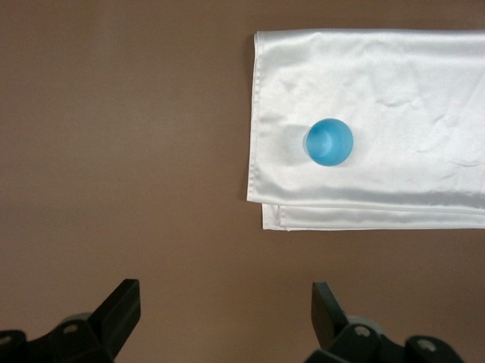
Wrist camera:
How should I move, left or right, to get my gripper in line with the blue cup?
right
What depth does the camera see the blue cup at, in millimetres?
approximately 452mm
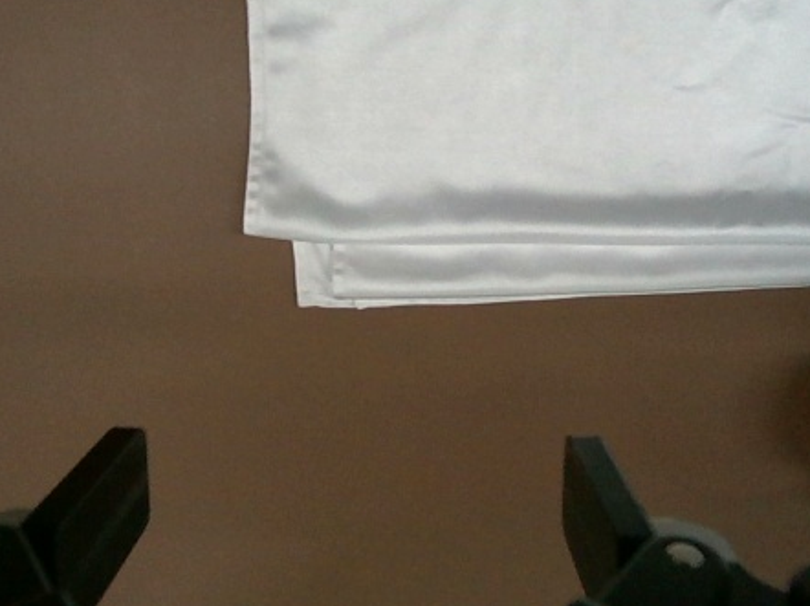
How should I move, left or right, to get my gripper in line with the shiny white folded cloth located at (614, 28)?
right
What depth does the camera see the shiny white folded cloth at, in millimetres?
approximately 504mm
